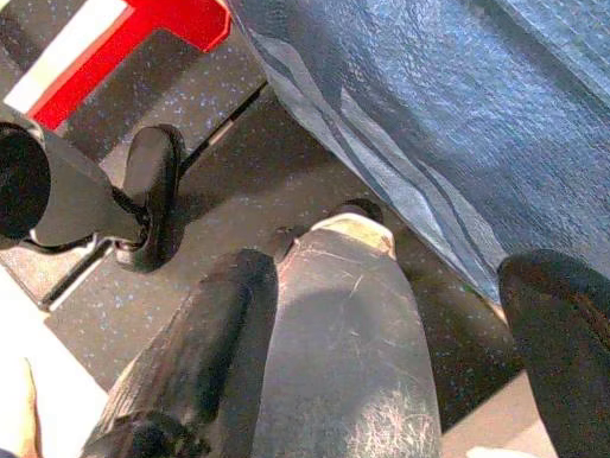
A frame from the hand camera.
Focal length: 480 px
the spot at pixel (84, 258) z-depth - 0.70 m
the spot at pixel (171, 228) z-depth - 0.66 m
the spot at pixel (551, 33) z-depth - 0.09 m
the spot at pixel (520, 101) z-depth - 0.12 m
the spot at pixel (272, 27) z-depth - 0.23 m
the spot at pixel (329, 413) z-depth - 0.11 m
distance the spot at pixel (171, 228) to the spot at pixel (576, 52) - 0.62 m
the spot at pixel (576, 52) range from camera - 0.09 m
